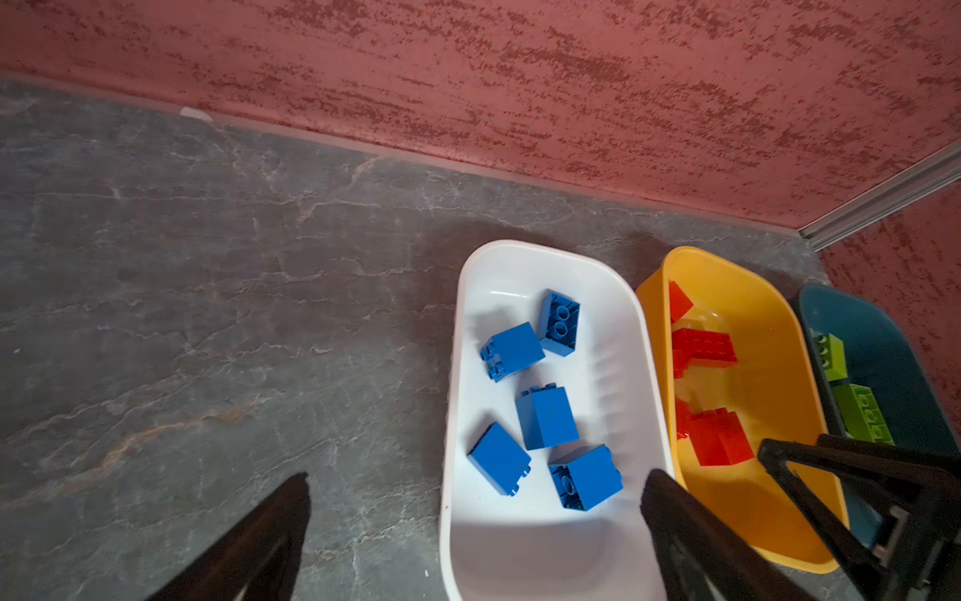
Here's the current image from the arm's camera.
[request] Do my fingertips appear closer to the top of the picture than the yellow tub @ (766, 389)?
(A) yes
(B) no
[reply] B
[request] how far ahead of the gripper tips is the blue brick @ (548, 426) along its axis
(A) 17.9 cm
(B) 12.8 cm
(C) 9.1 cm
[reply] B
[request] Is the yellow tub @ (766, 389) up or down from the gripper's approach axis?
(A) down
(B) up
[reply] A
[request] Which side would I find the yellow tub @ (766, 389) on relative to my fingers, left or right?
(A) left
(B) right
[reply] B
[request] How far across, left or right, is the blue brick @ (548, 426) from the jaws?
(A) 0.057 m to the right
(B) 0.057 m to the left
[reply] A
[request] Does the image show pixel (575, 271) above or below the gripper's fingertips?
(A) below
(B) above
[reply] B
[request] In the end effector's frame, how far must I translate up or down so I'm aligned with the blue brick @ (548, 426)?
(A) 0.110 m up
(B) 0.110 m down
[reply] B
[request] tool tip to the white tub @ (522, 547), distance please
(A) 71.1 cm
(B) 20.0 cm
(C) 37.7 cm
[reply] B
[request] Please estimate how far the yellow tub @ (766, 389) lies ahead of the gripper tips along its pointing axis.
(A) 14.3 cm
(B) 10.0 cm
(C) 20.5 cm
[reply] C
